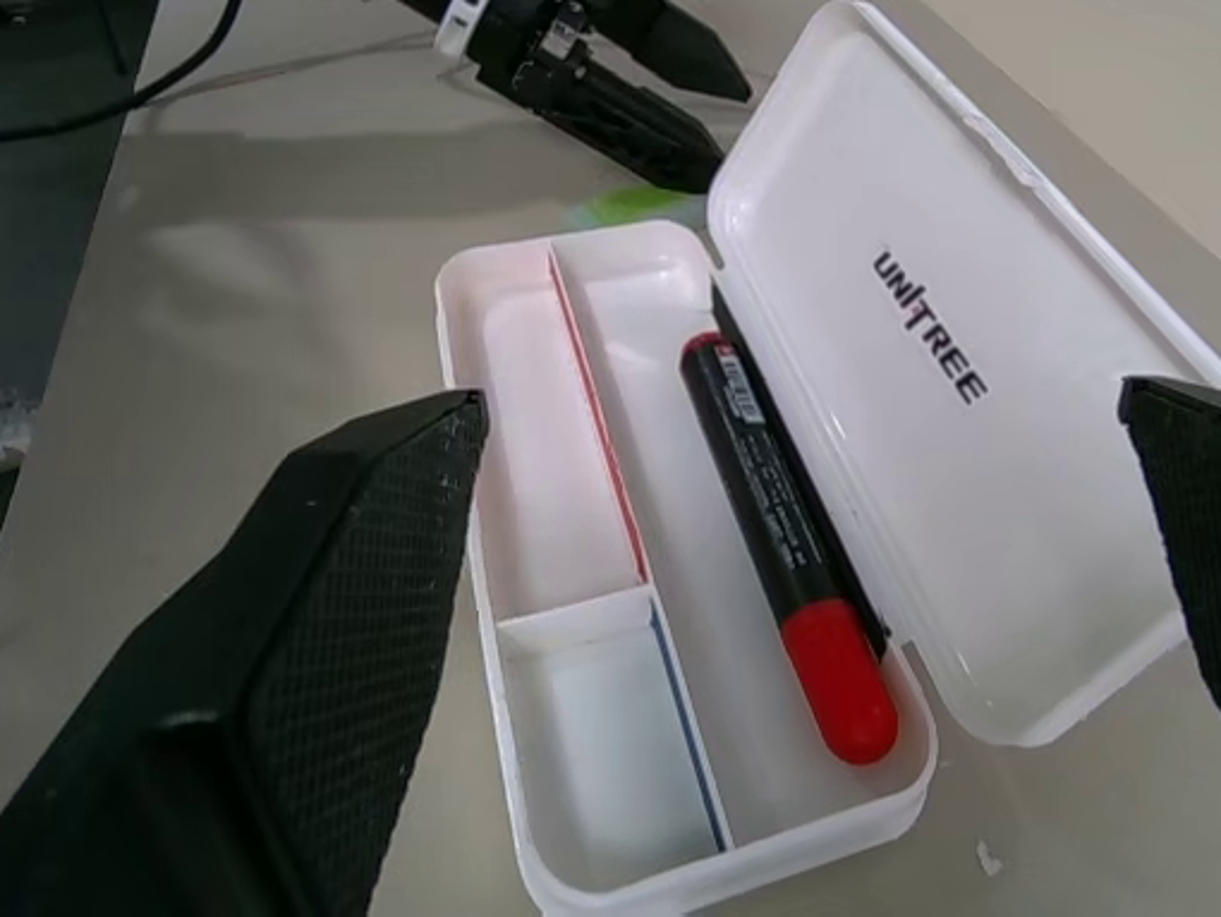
Tell me the distance from the camera to the marker at 781,544. Round it.
Answer:
roughly 22 cm
If I'm looking through this camera, how far away is the case at 702,559? Round it.
Answer:
roughly 23 cm
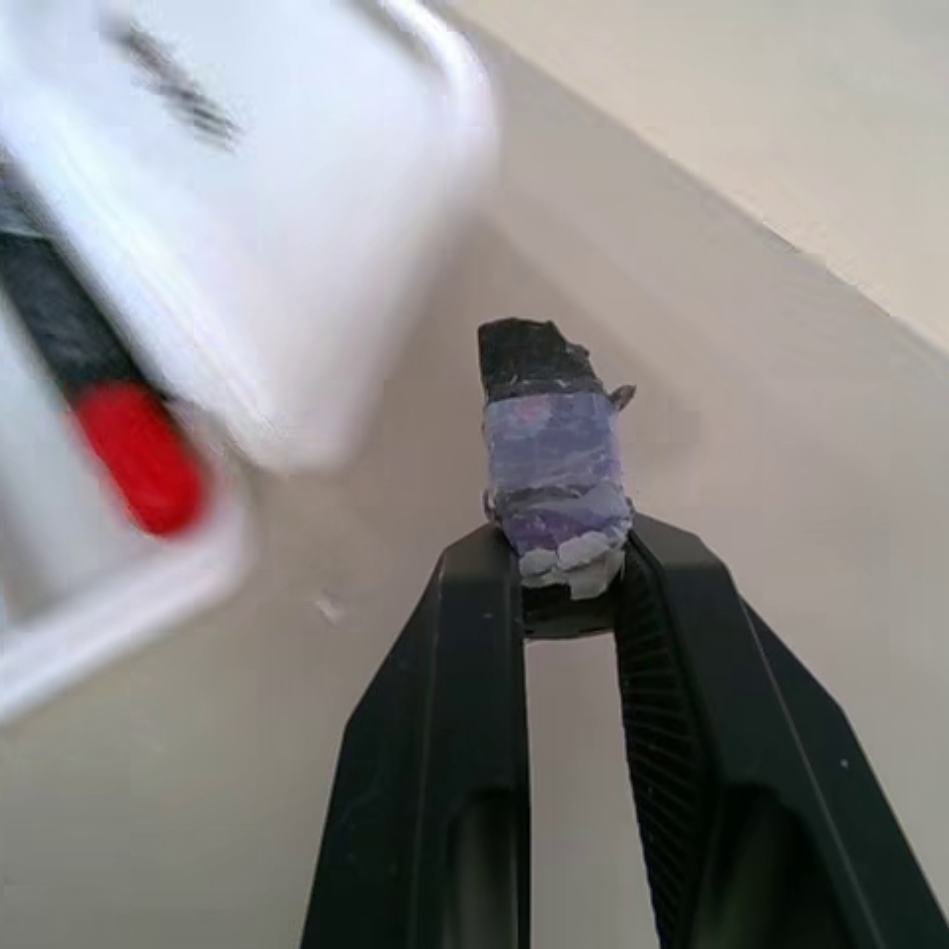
Tell me the distance from the camera to the small dark stubby cylinder at 556,459. Round it.
Answer:
roughly 9 cm
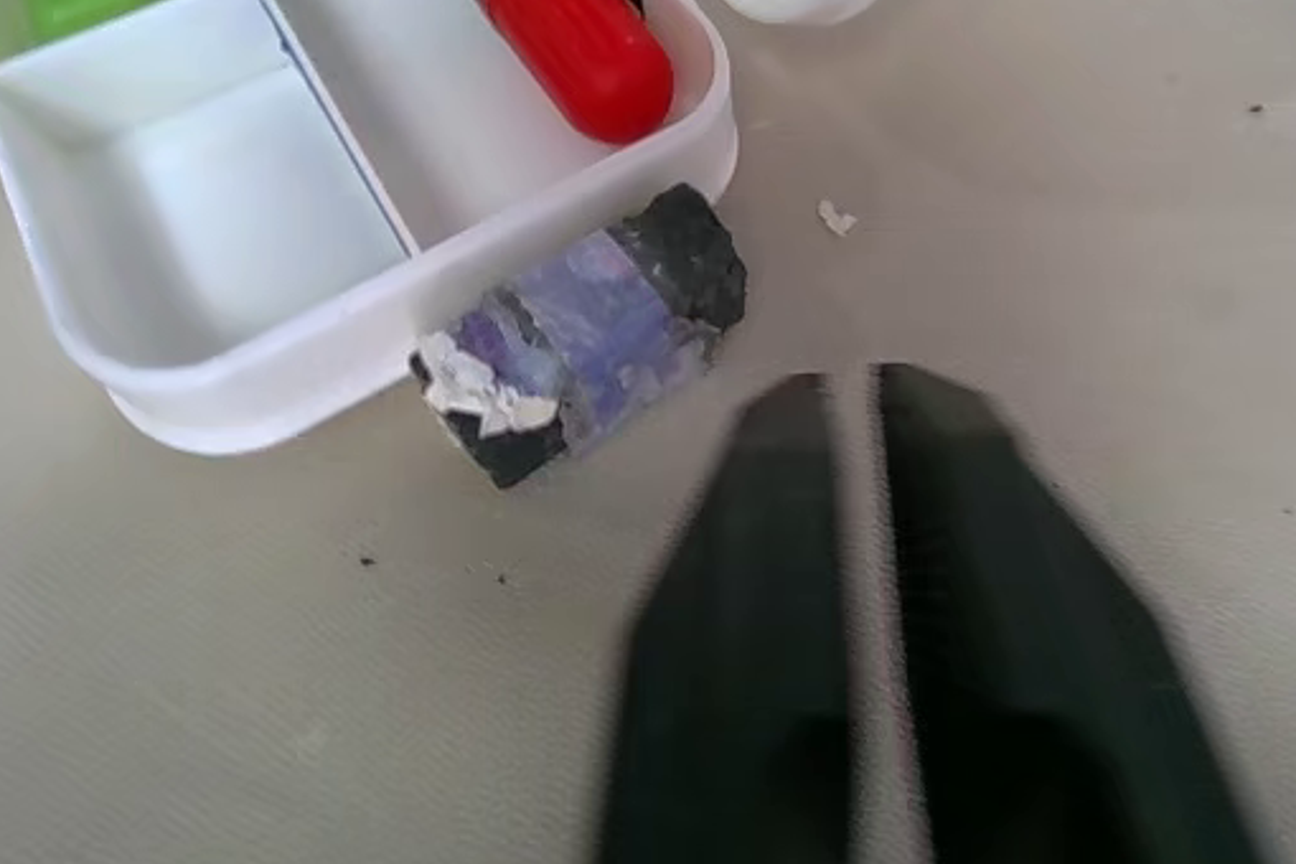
Tell me the distance from the camera to the stubby grey cylinder at 580,336. Round it.
Answer:
roughly 11 cm
